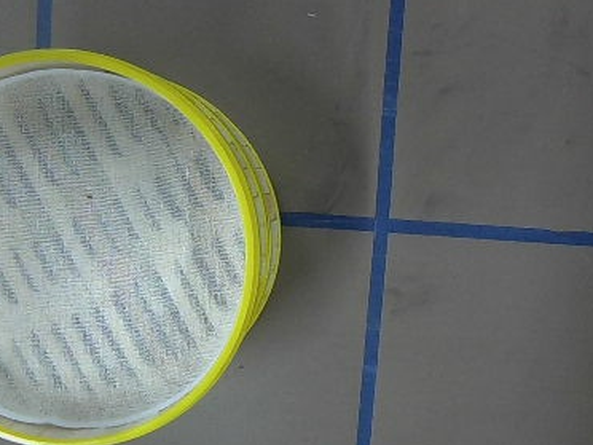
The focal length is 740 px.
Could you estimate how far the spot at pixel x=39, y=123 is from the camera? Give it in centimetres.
The estimated depth of the spot at pixel x=39, y=123 from the camera is 43.7 centimetres.

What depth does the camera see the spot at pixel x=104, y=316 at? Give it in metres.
The spot at pixel x=104, y=316 is at a depth of 0.448 metres.

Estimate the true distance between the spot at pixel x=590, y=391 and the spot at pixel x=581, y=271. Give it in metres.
The distance of the spot at pixel x=590, y=391 from the spot at pixel x=581, y=271 is about 0.087 metres.

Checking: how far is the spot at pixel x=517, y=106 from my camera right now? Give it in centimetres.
The camera sees the spot at pixel x=517, y=106 at a depth of 50.2 centimetres.

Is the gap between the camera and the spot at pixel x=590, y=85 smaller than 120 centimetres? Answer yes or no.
yes

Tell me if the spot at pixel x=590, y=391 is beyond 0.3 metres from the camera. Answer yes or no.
yes

